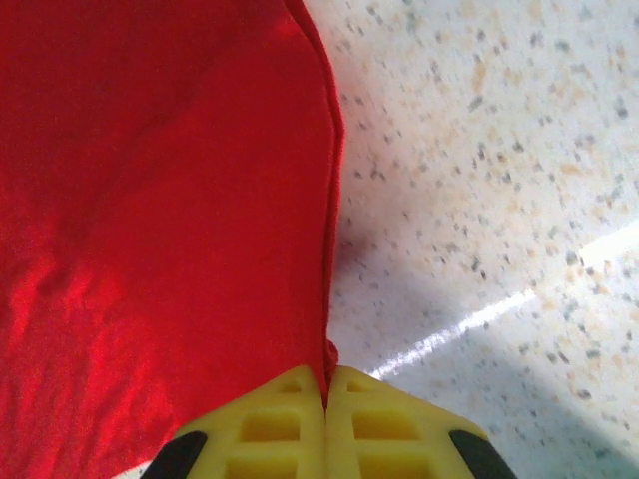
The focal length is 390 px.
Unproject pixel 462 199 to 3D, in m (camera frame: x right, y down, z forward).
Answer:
(0.045, -0.014, 0.125)

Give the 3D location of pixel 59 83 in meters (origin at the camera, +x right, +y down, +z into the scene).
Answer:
(-0.111, -0.068, 0.164)

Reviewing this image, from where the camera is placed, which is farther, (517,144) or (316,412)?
(517,144)

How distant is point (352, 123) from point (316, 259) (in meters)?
0.050

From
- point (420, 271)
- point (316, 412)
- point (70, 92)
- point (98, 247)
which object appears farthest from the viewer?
point (98, 247)

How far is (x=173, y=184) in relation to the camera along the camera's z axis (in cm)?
15.8

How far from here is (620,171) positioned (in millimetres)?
107

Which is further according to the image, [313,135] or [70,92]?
[70,92]

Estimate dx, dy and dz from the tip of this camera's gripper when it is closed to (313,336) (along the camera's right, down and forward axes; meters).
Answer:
(-0.005, 0.002, 0.059)

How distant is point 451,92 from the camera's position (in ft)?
0.382

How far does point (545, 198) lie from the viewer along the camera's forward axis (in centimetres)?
11.6

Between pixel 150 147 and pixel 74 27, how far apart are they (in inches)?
2.16

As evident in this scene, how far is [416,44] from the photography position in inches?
4.57

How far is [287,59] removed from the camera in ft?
0.420

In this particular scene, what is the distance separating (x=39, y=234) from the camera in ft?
0.656

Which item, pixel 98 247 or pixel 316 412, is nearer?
pixel 316 412

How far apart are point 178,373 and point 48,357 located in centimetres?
9.8

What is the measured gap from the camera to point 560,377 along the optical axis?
0.130 meters

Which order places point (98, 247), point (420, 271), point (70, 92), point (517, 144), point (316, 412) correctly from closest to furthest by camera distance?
1. point (316, 412)
2. point (517, 144)
3. point (420, 271)
4. point (70, 92)
5. point (98, 247)

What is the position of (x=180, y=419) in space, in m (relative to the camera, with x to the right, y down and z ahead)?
(-0.072, 0.090, 0.198)

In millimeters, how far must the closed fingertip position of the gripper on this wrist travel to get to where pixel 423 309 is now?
61

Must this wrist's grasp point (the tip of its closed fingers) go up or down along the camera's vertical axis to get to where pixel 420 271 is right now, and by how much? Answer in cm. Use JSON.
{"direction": "up", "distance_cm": 2.5}

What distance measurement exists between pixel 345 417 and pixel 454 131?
0.298 ft

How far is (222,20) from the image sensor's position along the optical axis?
129 mm

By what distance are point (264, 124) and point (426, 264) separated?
2.96 inches

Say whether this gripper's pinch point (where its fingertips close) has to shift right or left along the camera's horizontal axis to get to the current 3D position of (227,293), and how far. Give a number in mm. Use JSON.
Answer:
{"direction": "left", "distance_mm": 41}

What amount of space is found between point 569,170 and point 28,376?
302 millimetres
